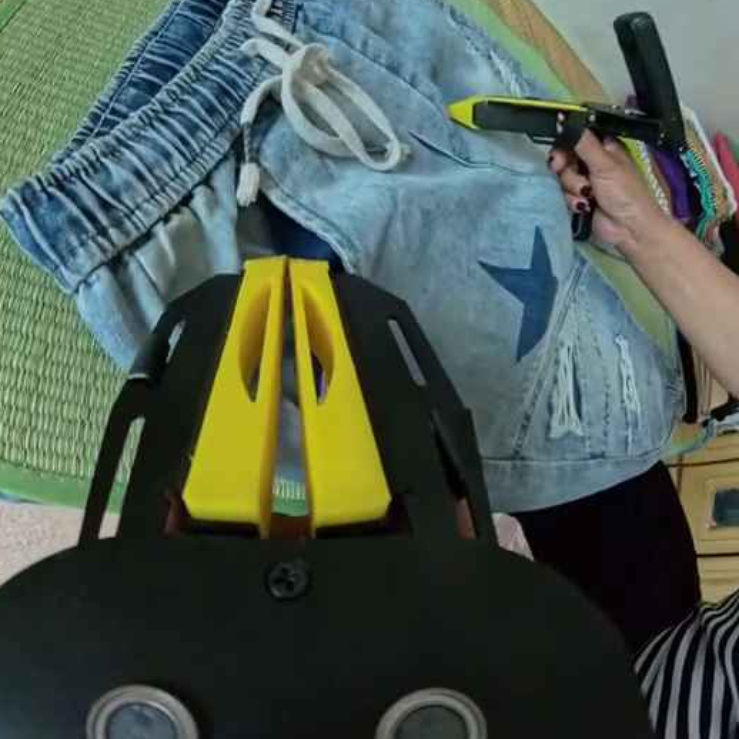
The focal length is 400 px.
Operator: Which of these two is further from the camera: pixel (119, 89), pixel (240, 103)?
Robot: pixel (240, 103)
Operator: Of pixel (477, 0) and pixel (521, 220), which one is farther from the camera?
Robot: pixel (477, 0)
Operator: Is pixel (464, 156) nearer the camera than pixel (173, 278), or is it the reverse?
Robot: pixel (173, 278)
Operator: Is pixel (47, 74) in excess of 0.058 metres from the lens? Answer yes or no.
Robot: yes
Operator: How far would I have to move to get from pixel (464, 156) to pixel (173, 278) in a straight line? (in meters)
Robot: 0.300 metres
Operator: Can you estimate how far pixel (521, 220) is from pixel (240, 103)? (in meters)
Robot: 0.269 metres
